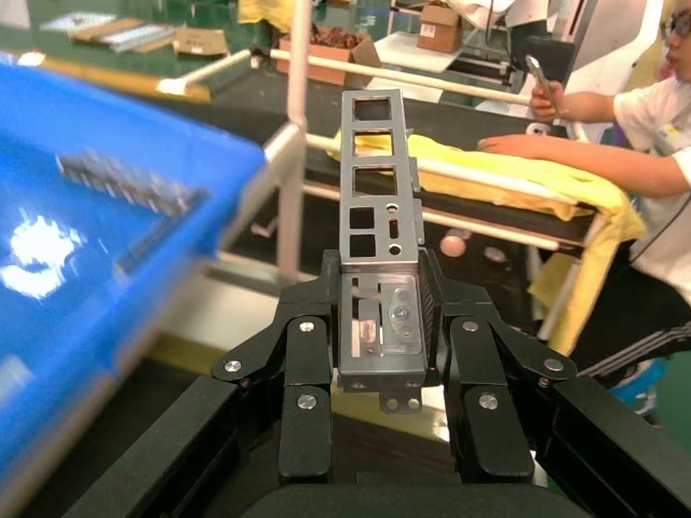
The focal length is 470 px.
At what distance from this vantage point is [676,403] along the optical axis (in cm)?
149.3

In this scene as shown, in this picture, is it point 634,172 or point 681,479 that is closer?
point 681,479

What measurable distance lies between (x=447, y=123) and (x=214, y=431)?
5.400 ft

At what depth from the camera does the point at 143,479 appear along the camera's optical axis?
0.078m

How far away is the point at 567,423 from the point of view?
9.7 cm

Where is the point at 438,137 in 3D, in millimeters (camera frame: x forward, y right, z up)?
(1503, 299, 389)

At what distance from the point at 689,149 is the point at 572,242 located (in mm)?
290

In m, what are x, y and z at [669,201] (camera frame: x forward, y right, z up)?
(1.053, 0.740, 0.132)

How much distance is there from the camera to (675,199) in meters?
1.044

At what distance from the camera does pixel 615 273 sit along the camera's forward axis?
1.221 meters

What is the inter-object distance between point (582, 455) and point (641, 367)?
4.772 feet

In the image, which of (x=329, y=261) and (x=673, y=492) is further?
(x=329, y=261)

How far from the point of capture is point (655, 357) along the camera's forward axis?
1187 millimetres

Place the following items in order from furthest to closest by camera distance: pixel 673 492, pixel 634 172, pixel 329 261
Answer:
1. pixel 634 172
2. pixel 329 261
3. pixel 673 492

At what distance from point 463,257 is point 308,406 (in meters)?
1.545

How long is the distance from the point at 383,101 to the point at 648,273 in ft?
3.918

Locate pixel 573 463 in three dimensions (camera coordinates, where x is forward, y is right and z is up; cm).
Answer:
(9.7, 4.8, -4.3)

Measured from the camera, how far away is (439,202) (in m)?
1.201

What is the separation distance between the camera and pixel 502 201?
1127 mm

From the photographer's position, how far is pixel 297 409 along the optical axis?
0.095 metres

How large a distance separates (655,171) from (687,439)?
0.901m

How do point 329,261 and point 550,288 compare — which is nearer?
point 329,261

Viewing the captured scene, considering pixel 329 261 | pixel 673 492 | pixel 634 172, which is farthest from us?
pixel 634 172
